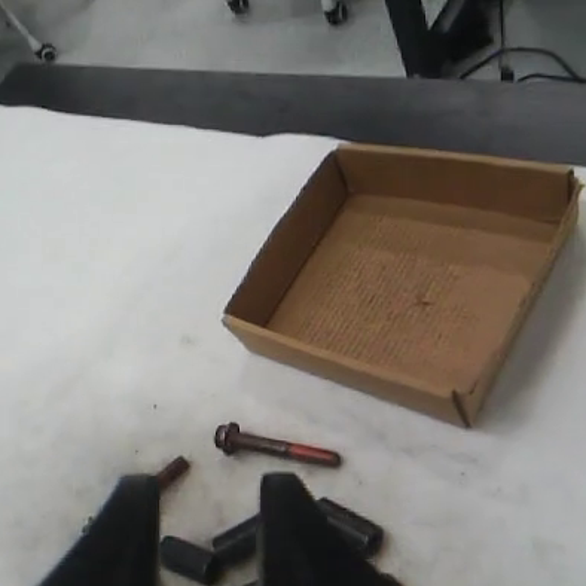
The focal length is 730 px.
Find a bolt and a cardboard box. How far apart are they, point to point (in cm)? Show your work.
Bolt: pixel (232, 439), depth ≈ 42.8 cm
Cardboard box: pixel (394, 281), depth ≈ 45.5 cm
Gap in the image plane ≈ 13.9 cm
Depth gap = 45.5 − 42.8 = 2.7 cm
Distance = √(gap in the image plane² + depth gap²) = √(13.9² + 2.7²) = 14.2 cm
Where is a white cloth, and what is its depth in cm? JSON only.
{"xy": [34, 296], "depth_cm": 60.1}
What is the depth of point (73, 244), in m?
0.620
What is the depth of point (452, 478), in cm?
37.3
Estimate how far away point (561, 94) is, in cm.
48.6
